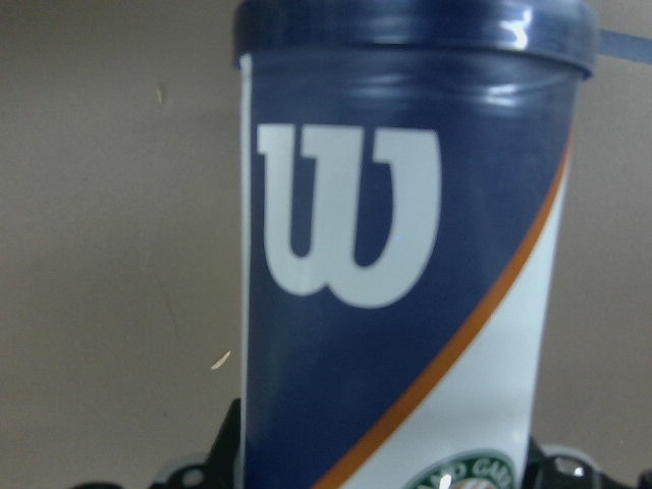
Need depth of the surface at (591, 228) from the camera. Use cm. Number only.

20.0

Using depth, how far is the surface at (228, 405) from the surface at (303, 77) (cm)? Number only.

13.9

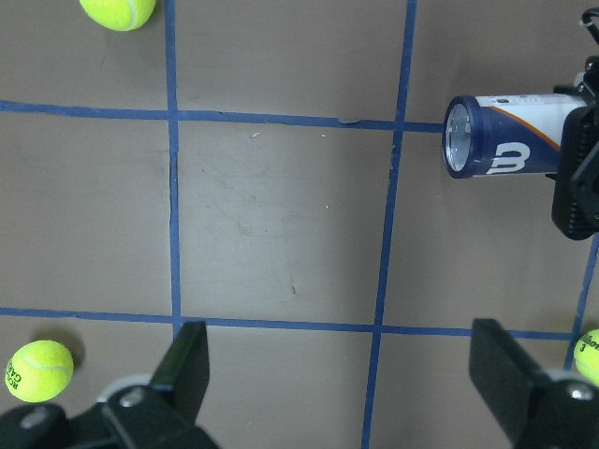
Need depth of the surface at (411, 219) from the camera. Use cm. Number only.

48.5

Using depth, how far is the surface at (202, 216) from the surface at (28, 423) (cm)? Number only.

39.8

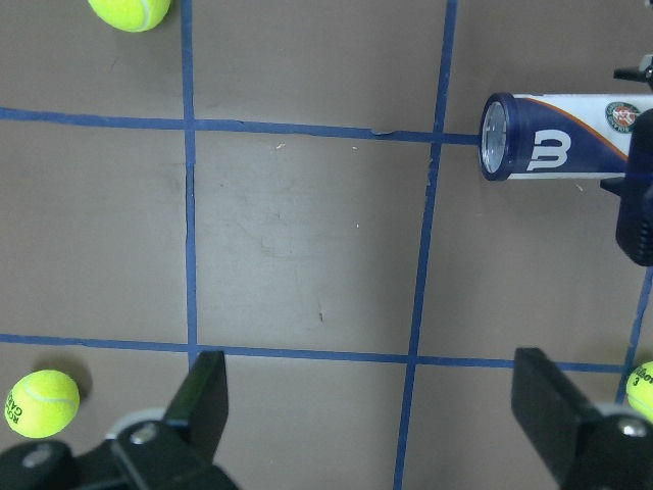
Need depth of the surface at (386, 132) from the camera. Use cm. Number only.

45.6

Using depth, how far is the surface at (386, 132) from the surface at (520, 448) (cm)? Number only.

39.1

